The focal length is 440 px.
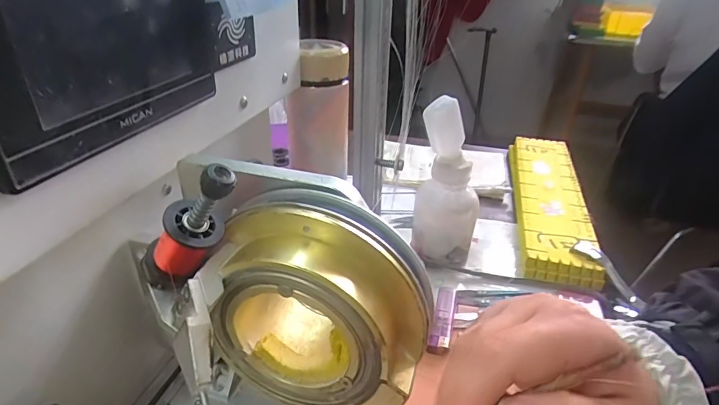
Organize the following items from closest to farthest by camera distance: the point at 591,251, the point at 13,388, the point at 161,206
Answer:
the point at 13,388 → the point at 161,206 → the point at 591,251

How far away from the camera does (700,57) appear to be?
1.316 meters

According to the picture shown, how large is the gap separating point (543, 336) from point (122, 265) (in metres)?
0.251

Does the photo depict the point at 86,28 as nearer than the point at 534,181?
Yes

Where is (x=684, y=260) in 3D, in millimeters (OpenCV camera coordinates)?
(917, 163, 1237)

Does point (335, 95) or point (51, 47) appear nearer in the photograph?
point (51, 47)

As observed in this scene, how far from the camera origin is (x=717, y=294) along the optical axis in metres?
0.283

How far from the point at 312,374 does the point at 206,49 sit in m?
0.194

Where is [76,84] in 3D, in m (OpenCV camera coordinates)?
(-0.117, -0.049, 0.181)

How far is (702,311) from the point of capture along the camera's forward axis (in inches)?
10.82

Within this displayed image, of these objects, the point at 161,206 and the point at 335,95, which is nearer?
the point at 161,206

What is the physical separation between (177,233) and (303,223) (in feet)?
0.179

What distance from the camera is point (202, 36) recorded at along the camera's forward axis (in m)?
0.255

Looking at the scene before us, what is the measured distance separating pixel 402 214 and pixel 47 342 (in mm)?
413

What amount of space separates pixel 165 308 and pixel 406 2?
0.280 meters

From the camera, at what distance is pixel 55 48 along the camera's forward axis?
0.170 metres

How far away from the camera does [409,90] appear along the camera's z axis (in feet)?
1.277

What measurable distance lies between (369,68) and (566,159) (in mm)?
468

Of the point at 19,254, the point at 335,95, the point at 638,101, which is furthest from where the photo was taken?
the point at 638,101

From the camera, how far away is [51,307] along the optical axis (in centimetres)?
24.4

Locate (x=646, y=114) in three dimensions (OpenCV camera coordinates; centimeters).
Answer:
(88.1, -27.0, 134.4)

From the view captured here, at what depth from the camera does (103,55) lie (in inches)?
7.49

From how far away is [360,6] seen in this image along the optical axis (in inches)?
12.47
